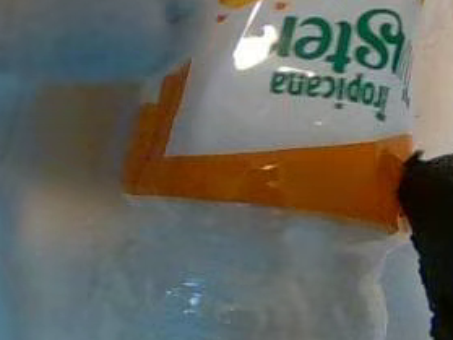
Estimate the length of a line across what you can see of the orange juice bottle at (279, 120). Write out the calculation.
Physical size ≈ 4.1 cm
Opposite edges: (152, 99), (411, 142)
Size in the image = √((411 - 152)² + (142 - 99)²) = 263 px
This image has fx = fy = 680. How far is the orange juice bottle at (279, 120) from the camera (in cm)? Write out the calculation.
Depth = focal length × physical size / size in the image = 680 × 4.1 / 263 = 10.6 cm
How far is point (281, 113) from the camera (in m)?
0.098
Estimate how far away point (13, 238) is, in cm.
12.9
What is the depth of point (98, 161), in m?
0.133
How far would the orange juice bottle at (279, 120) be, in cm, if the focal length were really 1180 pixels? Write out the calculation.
Depth = focal length × physical size / size in the image = 1180 × 4.1 / 263 = 18.4 cm
